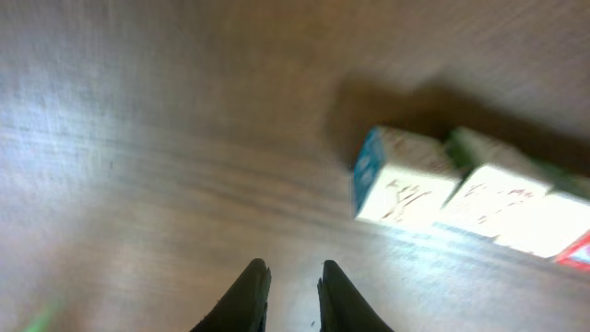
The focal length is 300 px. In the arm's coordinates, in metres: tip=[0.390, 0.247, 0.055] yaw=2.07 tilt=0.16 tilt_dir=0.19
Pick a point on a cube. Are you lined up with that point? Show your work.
Cube: pixel (404, 176)
Where the gripper would land: (299, 165)
Gap right in the image: about 0.040 m
Gap up in the image: about 0.018 m (measured parallel to the ground, though from here the point appears below the landing spot)
Image right, in the arm's axes = (cos(yaw), sin(yaw)) = (cos(2.07), sin(2.07)) = (-0.479, 0.878)
Image up, in the arm's axes = (-sin(yaw), cos(yaw)) = (-0.878, -0.479)
Move = gap right * image right + gap up * image up = 0.040 * (-0.479, 0.878) + 0.018 * (-0.878, -0.479) = (-0.035, 0.026) m
Target = tip + move = (0.390, 0.247) + (-0.035, 0.026) = (0.355, 0.273) m
Length of the move = sqrt((-0.035)^2 + 0.026^2) = 0.044 m
Lined up (within 0.02 m)? 0.044 >= 0.02, so no
